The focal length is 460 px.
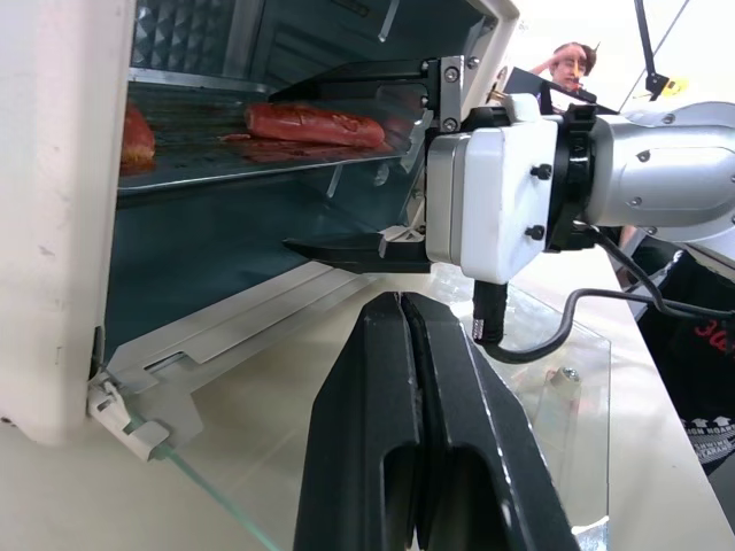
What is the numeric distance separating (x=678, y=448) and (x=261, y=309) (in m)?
0.289

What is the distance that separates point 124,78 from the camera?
0.303 feet

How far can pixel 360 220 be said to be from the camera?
0.382m

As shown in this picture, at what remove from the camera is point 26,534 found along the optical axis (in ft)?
0.460

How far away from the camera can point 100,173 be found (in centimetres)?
9.7

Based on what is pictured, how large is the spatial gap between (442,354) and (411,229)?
28.7cm

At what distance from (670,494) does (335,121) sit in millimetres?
301

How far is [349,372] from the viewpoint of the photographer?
70 millimetres

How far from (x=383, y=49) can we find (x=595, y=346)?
293 mm

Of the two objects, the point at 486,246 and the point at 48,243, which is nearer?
the point at 48,243

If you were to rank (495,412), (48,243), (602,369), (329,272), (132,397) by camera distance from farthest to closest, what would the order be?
(602,369)
(329,272)
(132,397)
(48,243)
(495,412)

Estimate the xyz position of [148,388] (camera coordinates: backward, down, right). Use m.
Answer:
(-0.144, 0.036, -0.070)

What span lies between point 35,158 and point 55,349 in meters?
0.047

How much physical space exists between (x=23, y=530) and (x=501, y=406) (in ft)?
0.527

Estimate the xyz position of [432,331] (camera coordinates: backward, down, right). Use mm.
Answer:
(-75, 9, 11)

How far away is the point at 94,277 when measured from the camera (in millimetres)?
108

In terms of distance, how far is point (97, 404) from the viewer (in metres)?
0.126

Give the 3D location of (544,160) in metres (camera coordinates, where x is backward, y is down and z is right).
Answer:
(-0.172, -0.045, 0.068)

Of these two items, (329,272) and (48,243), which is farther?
(329,272)

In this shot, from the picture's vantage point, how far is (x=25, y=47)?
80 millimetres

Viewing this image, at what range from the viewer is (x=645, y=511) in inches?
9.47

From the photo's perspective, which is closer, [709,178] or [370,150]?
[709,178]

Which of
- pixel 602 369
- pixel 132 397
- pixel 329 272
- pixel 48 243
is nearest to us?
pixel 48 243
